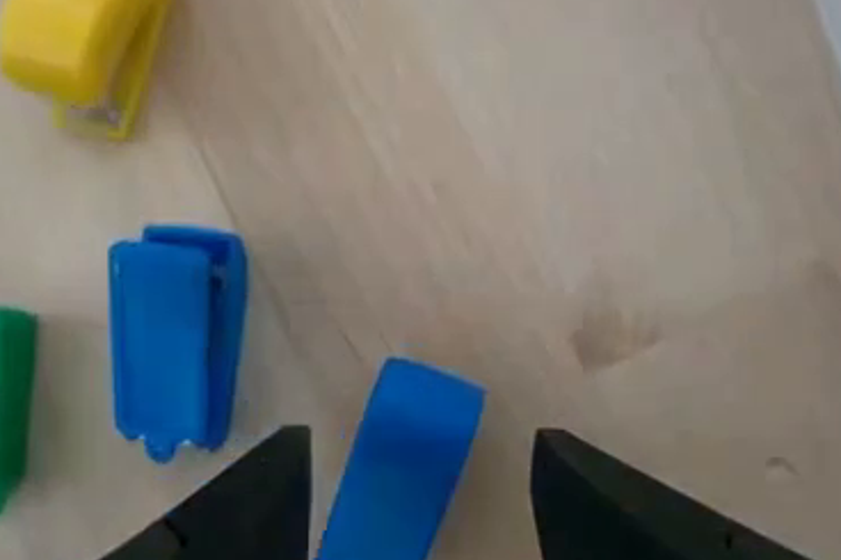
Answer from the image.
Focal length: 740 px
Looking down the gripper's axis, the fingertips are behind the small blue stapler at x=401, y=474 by 6 mm.
